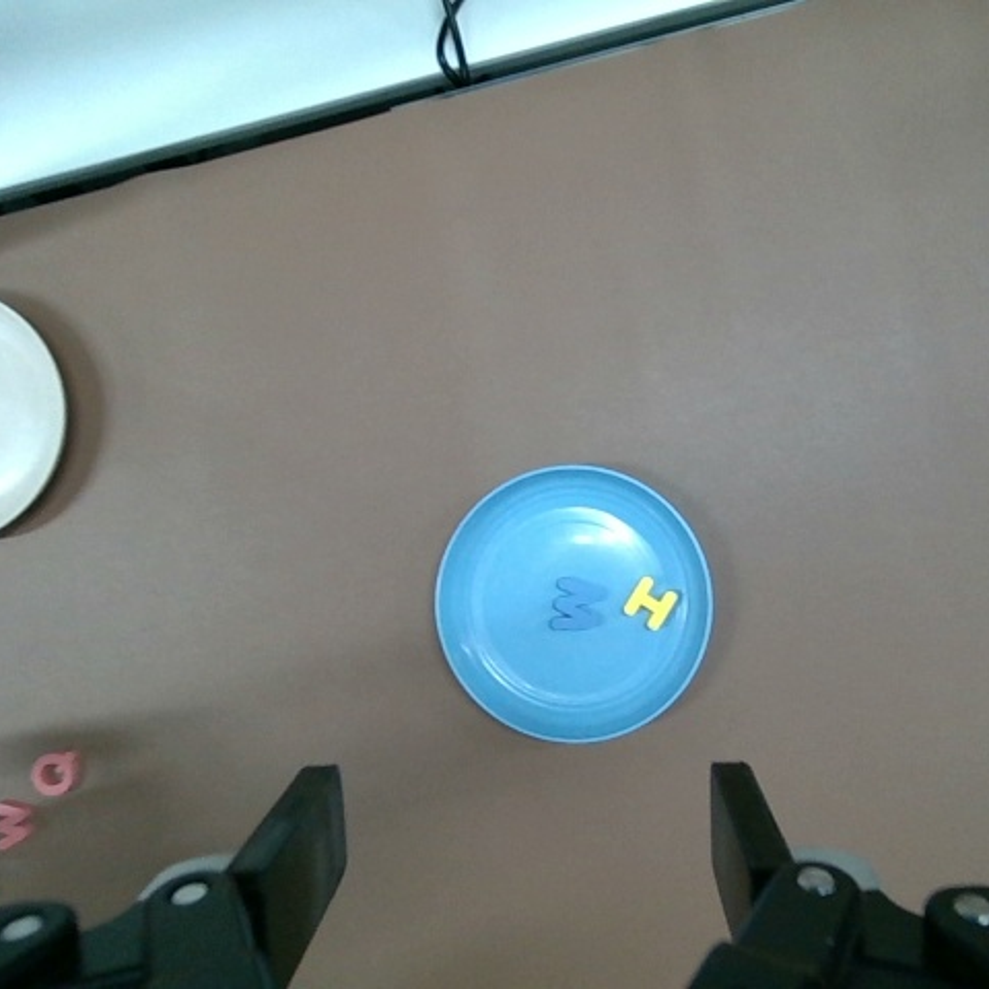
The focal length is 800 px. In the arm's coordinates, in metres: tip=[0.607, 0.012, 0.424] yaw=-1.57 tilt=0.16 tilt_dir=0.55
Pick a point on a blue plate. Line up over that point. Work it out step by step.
Blue plate: at (571, 577)
Spot straight below the gripper: (608, 592)
Gap right in the image ≈ -0.027 m
Gap up in the image ≈ 0.010 m
Image right, in the arm's axes = (cos(yaw), sin(yaw)) = (cos(-1.57), sin(-1.57)) = (0.001, -1.000)
Image up, in the arm's axes = (-sin(yaw), cos(yaw)) = (1.000, 0.001)
Move = gap right · image right + gap up · image up = -0.027 · (0.001, -1.000) + 0.010 · (1.000, 0.001) = (0.010, 0.027) m
New position = tip + move = (0.607, 0.012) + (0.010, 0.027) = (0.617, 0.039) m
Length of the move = √(0.010² + 0.027²) = 0.029 m
Lined up to begin with (within 0.02 m)? 0.029 ≥ 0.02, so no
